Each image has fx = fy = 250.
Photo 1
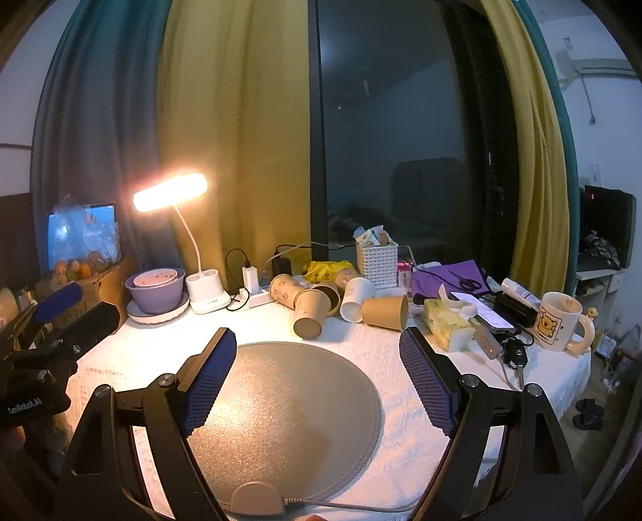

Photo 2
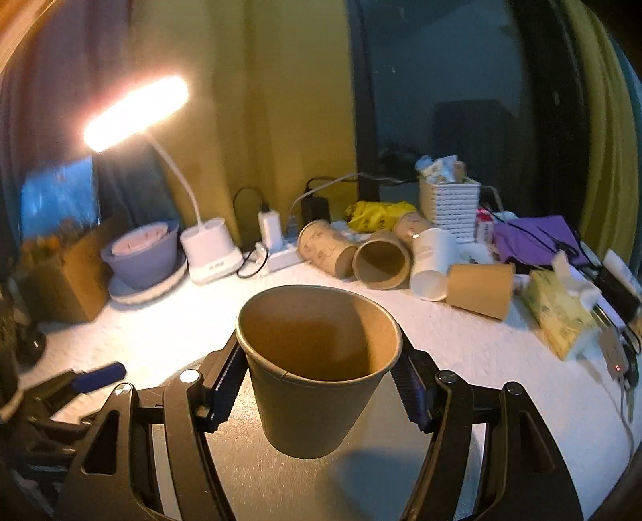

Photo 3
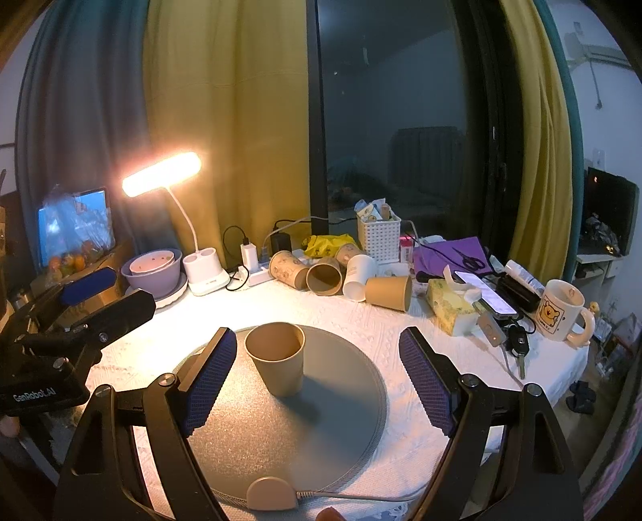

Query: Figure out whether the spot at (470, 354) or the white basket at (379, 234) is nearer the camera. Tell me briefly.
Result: The spot at (470, 354), it seems.
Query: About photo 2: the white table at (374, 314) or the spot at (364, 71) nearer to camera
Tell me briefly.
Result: Looks like the white table at (374, 314).
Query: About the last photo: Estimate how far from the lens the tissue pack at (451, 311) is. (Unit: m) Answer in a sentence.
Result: It's about 0.359m away.
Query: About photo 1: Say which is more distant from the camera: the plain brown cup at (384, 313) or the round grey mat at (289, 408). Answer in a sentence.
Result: That's the plain brown cup.
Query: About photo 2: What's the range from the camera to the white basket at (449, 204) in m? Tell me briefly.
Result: Close to 0.377m.
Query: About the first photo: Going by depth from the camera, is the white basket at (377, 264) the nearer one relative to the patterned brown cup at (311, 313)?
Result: No
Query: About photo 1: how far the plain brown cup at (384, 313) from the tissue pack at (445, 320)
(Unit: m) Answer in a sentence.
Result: That's roughly 0.113m.
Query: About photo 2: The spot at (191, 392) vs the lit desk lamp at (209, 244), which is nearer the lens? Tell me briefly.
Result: The spot at (191, 392), by the look of it.
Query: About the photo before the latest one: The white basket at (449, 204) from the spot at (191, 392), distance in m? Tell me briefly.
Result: Around 0.436m.
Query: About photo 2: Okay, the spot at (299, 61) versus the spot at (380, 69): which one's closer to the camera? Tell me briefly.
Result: the spot at (299, 61)
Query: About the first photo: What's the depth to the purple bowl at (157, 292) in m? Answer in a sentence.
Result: It's about 0.464m away.
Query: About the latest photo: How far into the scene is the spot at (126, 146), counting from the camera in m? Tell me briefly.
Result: Estimated at 0.398m.
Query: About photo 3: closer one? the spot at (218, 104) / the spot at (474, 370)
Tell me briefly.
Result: Closer: the spot at (474, 370)
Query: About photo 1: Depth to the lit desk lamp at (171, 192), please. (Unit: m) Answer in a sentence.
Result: I'd estimate 0.398m.
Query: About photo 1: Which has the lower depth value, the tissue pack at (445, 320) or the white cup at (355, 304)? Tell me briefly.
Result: The tissue pack.
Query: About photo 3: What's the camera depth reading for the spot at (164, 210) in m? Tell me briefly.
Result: Looks like 0.503m.
